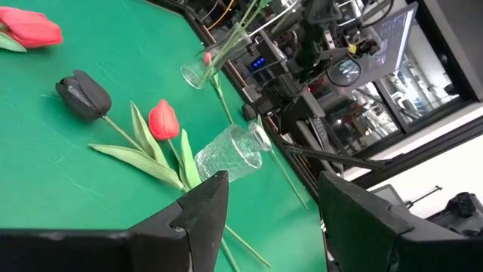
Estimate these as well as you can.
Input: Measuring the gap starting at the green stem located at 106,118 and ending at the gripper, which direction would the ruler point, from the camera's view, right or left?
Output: right
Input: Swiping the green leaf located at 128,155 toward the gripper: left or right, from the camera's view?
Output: right
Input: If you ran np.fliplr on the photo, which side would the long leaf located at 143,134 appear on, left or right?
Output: right
